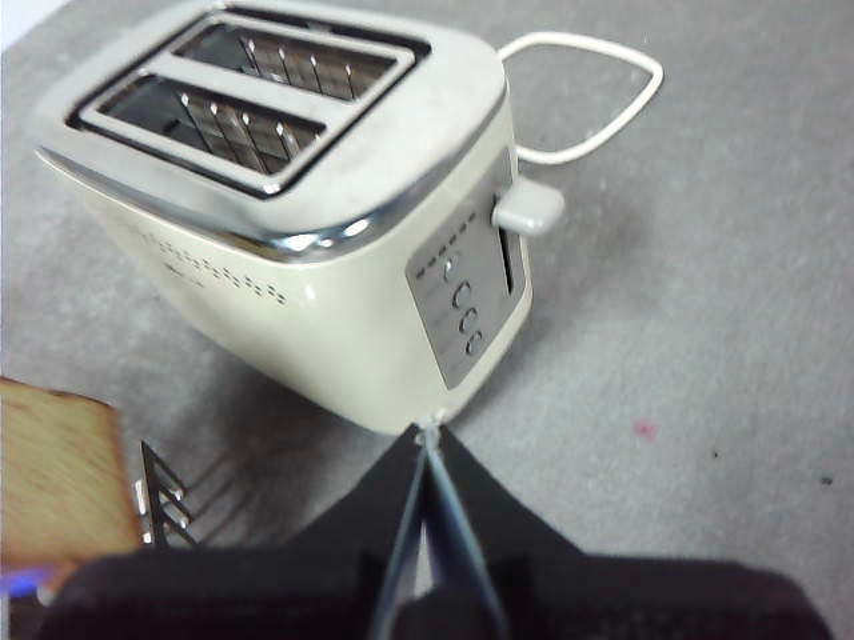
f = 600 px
Q: Which should a helper touch first if told to work through the objects from left to right in this photo, the button at (470, 319) or the toaster?
A: the toaster
Q: If the gripper needs to reach the toaster, does it go right or left from the camera's viewpoint?
A: left
Q: Taking the top-left corner as the origin, which would have the maximum y pixel coordinate, the button at (470, 319) or the toaster?
A: the button
